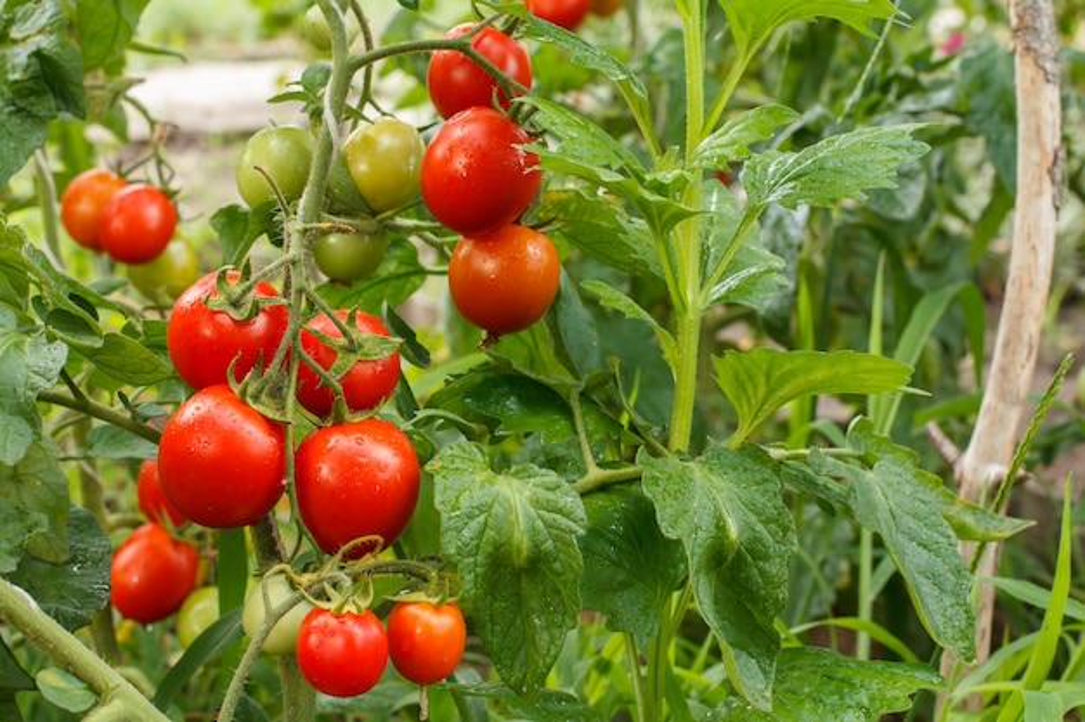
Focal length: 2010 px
> How much more depth does the spot at pixel (33, 109) have than the green leaf @ (730, 551)? (in inches) No need to be exact. Number only.
7
> Is distance camera to the green unripe tomato @ (385, 161) smaller than 20 in?
No.
> dist the green unripe tomato @ (385, 161) to the ripe red tomato @ (220, 459)? (in inches) No need to be exact. Number only.
7
> How far is the ripe red tomato @ (220, 459) from where the picture was taken? (in inches) No need to be exact. Number only.
31
> the depth at the spot at pixel (598, 570)? (in inches) No need to be exact. Number only.
35
> distance from camera to the spot at pixel (506, 615)? (in inches) No need to be exact. Number only.
32
> camera to the spot at pixel (616, 504) distance pls
(in inches) No need to be exact. Number only.
34
